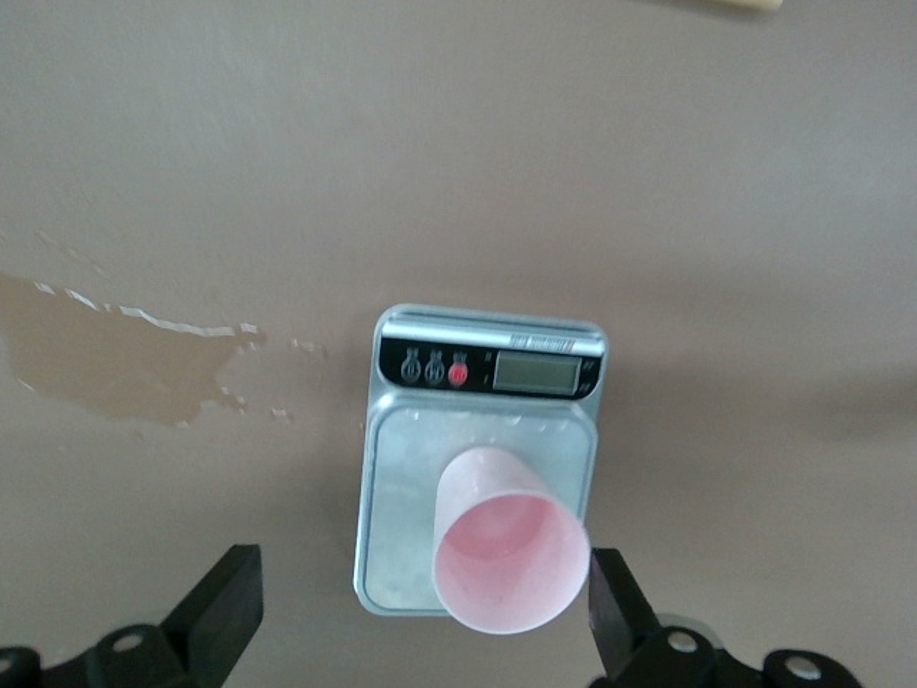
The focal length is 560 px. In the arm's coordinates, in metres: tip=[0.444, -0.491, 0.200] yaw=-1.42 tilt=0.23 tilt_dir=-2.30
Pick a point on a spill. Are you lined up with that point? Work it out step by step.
Spill: pixel (119, 361)
Spot straight below the gripper: (401, 374)
Offset right in the picture ≈ -0.168 m
Offset up in the picture ≈ 0.012 m
Picture right, in the arm's axes = (cos(yaw), sin(yaw)) = (cos(-1.42), sin(-1.42)) = (0.150, -0.989)
Picture up, in the arm's axes = (-sin(yaw), cos(yaw)) = (0.989, 0.150)
Move = offset right × picture right + offset up × picture up = -0.168 × (0.150, -0.989) + 0.012 × (0.989, 0.150) = (-0.013, 0.168) m
Target = tip + move = (0.444, -0.491) + (-0.013, 0.168) = (0.431, -0.323) m
Length of the move = √((-0.013)² + 0.168²) = 0.169 m
Lined up (within 0.02 m)? 0.169 ≥ 0.02, so no
